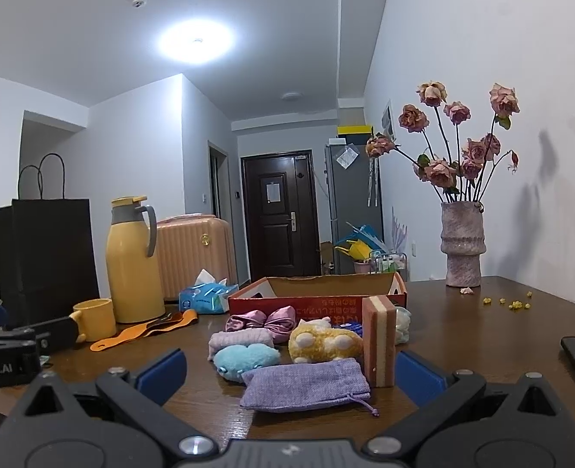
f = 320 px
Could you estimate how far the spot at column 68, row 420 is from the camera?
About 0.050 m.
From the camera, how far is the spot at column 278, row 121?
I'd estimate 4.837 m.
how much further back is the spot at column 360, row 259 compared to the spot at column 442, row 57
Approximately 1.791 m.
